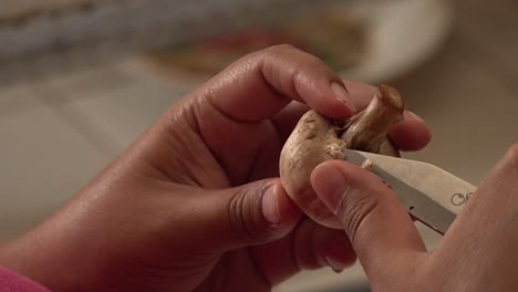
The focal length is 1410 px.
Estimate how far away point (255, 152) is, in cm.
58.8
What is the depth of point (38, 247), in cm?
58.5
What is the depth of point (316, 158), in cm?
47.9
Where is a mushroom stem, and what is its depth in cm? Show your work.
Position in the image: (374, 121)
Edges: (352, 148), (397, 92)
Span in pixels = sqrt((397 - 352)^2 + (148 - 92)^2) = 72 px
Physical span: about 2.5 cm
Depth = focal length * physical span / span in pixels = 1410 * 2.5 / 72 = 49.0 cm
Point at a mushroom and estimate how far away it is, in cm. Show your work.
Position in the image: (332, 146)
Edges: (286, 190), (399, 94)
Span in pixels = sqrt((399 - 286)^2 + (190 - 94)^2) = 148 px
Physical span: about 5.1 cm
Depth = focal length * physical span / span in pixels = 1410 * 5.1 / 148 = 48.6 cm
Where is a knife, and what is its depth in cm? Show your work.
Position in the image: (420, 187)
Edges: (346, 149), (462, 209)
Span in pixels = sqrt((462 - 346)^2 + (209 - 149)^2) = 131 px
Physical span: about 4.2 cm
Depth = focal length * physical span / span in pixels = 1410 * 4.2 / 131 = 45.2 cm
